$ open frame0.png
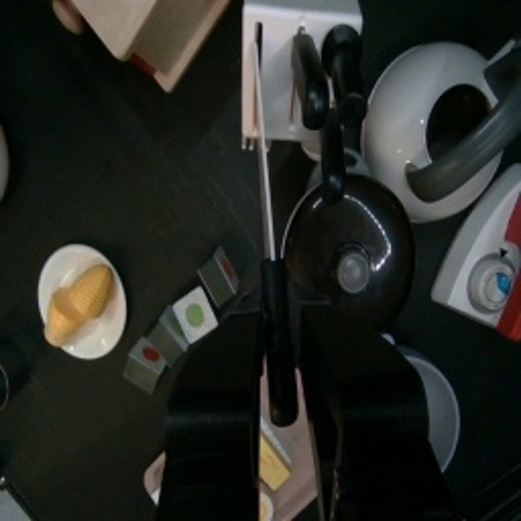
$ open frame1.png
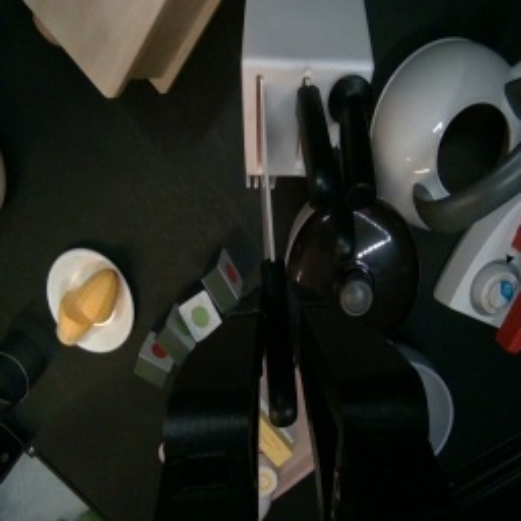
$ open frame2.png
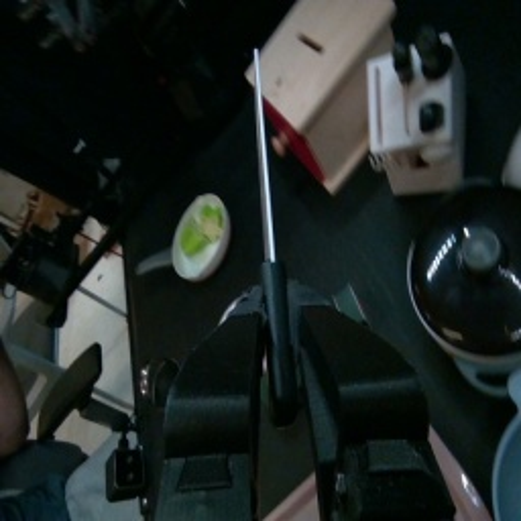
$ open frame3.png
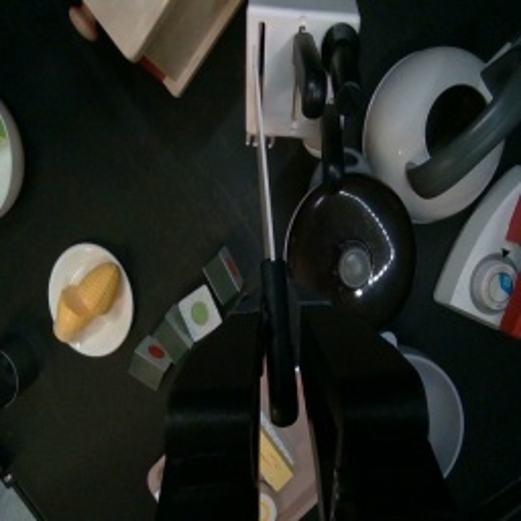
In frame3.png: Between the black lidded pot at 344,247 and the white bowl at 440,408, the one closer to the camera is the black lidded pot.
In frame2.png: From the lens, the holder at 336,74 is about 37 centimeters away.
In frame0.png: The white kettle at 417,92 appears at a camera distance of 26 centimeters.
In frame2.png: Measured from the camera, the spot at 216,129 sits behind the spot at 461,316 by 44 centimeters.
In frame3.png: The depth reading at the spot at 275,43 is 21 centimeters.
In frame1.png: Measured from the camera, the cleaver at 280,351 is 12 centimeters away.
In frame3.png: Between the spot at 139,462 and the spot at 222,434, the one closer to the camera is the spot at 222,434.
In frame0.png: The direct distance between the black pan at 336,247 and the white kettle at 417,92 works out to 12 centimeters.
